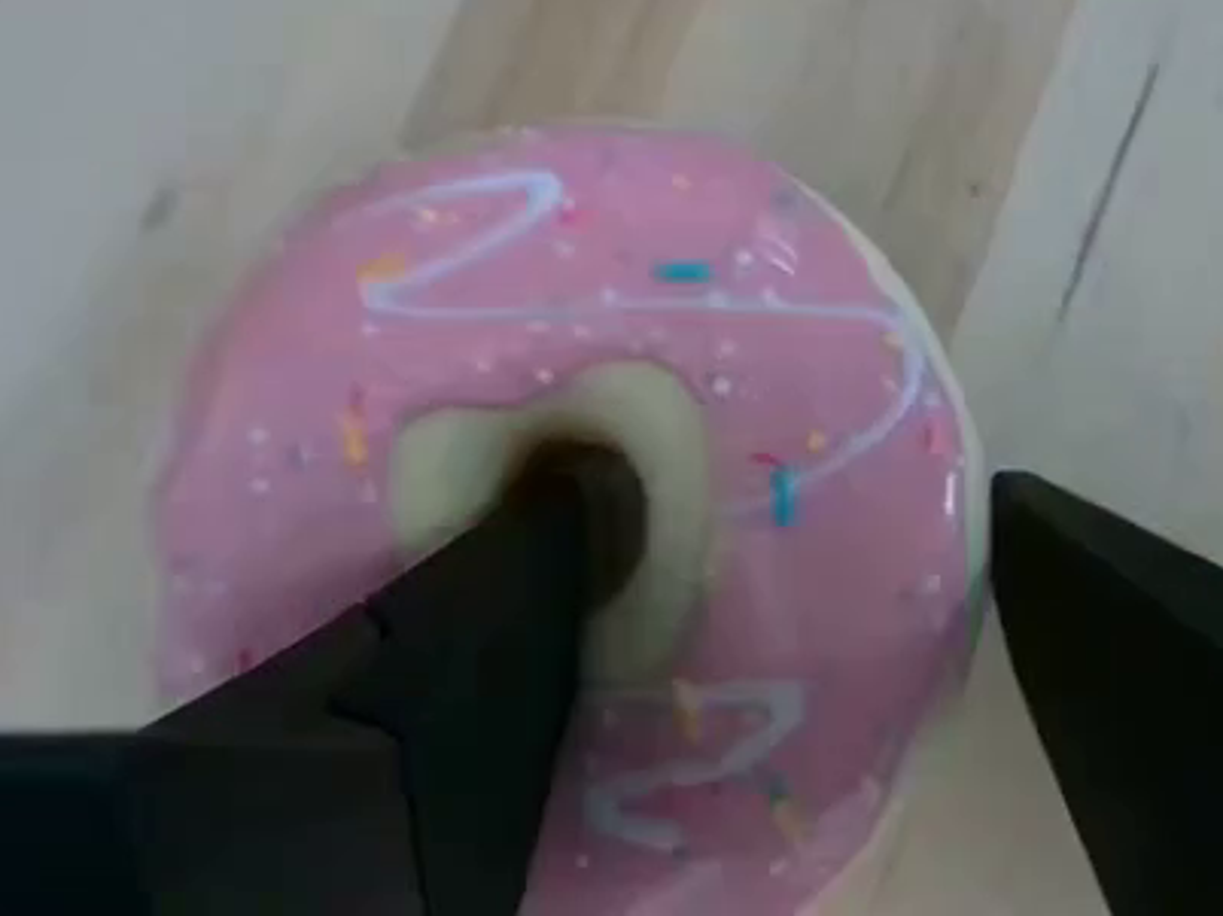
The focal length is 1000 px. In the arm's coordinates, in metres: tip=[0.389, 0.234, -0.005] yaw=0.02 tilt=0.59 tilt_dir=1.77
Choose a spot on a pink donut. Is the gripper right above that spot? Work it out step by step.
Pink donut: at (576, 494)
Where the gripper would land: (814, 532)
Gap right in the picture ≈ -0.022 m
Gap up in the picture ≈ 0.003 m
Picture right, in the arm's axes = (cos(yaw), sin(yaw)) = (cos(0.02), sin(0.02)) = (1.000, 0.020)
Picture up, in the arm's axes = (-sin(yaw), cos(yaw)) = (-0.020, 1.000)
Move = gap right × picture right + gap up × picture up = -0.022 × (1.000, 0.020) + 0.003 × (-0.020, 1.000) = (-0.022, 0.003) m
Target = tip + move = (0.389, 0.234) + (-0.022, 0.003) = (0.367, 0.237) m
Length of the move = √((-0.022)² + 0.003²) = 0.022 m
Lined up (within 0.02 m)? 0.022 ≥ 0.02, so no
